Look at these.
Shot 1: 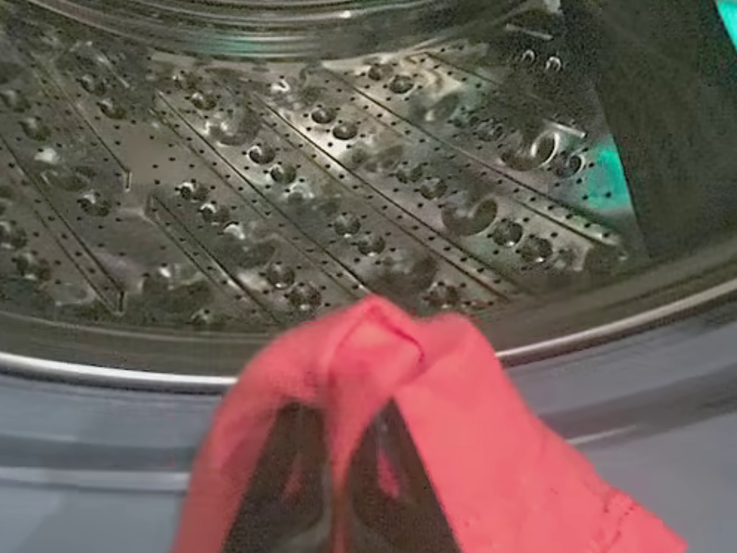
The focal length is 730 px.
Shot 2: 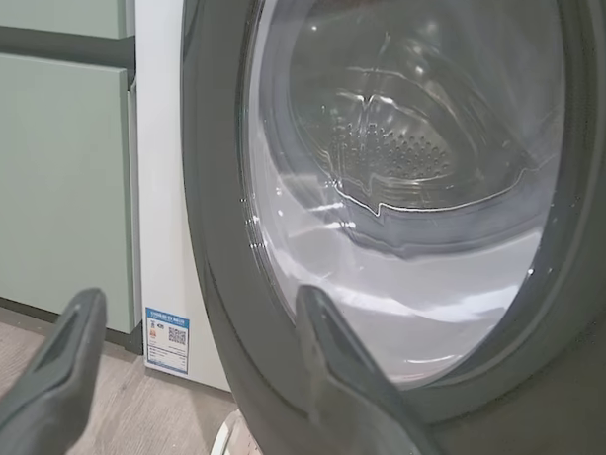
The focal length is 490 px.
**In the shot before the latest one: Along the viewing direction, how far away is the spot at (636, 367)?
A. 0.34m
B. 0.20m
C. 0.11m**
B

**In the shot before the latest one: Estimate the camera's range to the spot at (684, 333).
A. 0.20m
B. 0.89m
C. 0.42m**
A

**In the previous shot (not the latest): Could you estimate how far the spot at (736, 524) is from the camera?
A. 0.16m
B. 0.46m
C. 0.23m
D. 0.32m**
A

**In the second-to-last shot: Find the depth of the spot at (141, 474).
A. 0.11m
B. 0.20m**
B

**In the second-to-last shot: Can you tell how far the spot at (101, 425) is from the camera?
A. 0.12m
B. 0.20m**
B

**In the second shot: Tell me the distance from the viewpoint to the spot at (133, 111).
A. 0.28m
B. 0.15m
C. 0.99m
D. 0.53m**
D

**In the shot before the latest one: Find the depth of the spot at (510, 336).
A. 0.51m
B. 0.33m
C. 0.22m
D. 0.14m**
C

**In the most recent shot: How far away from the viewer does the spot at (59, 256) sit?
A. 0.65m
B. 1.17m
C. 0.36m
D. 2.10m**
A

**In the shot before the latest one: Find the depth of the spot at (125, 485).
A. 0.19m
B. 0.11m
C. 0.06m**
A

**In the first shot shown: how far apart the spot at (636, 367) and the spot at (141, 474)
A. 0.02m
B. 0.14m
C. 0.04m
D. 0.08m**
B

